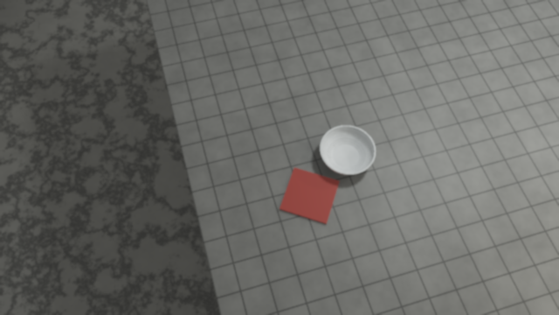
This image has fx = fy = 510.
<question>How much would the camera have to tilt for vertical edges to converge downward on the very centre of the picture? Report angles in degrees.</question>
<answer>28</answer>
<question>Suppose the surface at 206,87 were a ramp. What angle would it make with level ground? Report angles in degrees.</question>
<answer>0</answer>
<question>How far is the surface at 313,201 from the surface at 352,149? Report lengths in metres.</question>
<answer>0.150</answer>
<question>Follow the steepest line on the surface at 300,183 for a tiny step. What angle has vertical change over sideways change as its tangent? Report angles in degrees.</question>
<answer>0</answer>
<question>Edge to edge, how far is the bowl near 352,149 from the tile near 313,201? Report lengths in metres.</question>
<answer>0.017</answer>
